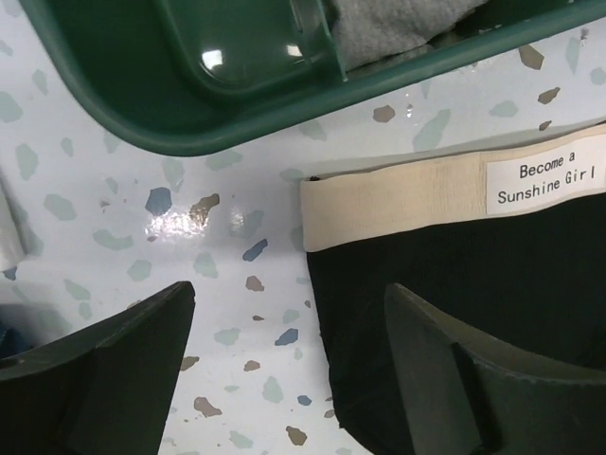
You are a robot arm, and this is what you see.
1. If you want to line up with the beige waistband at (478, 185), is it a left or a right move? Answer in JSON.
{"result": "right"}
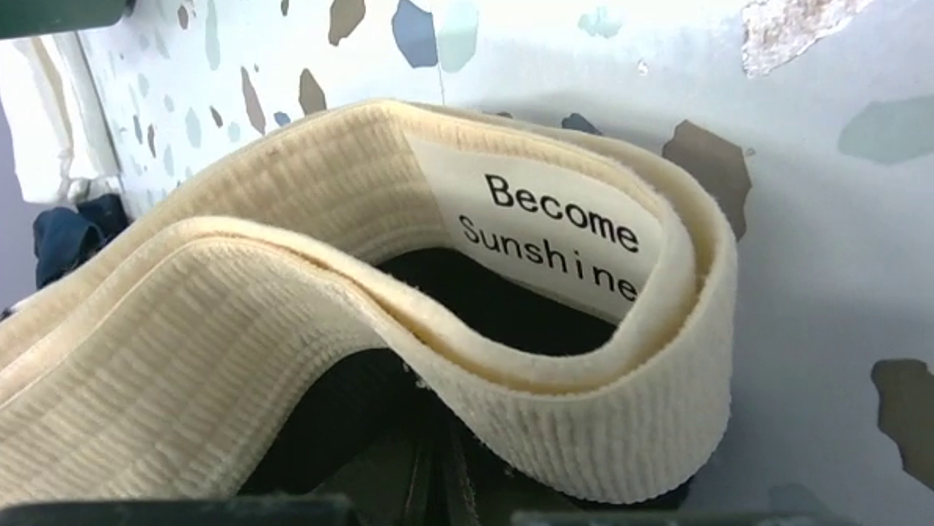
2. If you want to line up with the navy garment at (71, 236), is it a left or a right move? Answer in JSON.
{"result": "left"}
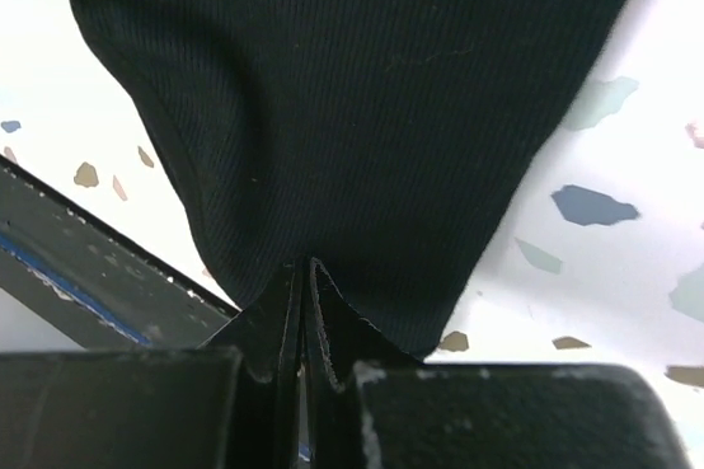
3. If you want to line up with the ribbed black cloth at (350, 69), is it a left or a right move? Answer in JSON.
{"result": "right"}
